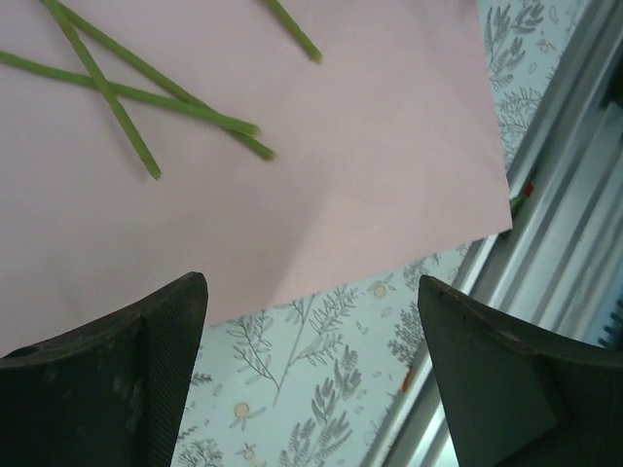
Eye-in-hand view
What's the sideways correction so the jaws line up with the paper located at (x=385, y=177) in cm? right: 4.5
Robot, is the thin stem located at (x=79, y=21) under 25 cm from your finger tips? yes
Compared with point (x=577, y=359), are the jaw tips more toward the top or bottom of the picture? top
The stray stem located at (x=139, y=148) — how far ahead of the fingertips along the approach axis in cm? 7.2
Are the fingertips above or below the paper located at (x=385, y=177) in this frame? below
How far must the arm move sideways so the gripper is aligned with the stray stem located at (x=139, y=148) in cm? left: 8.6
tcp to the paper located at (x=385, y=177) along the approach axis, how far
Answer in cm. 9.3
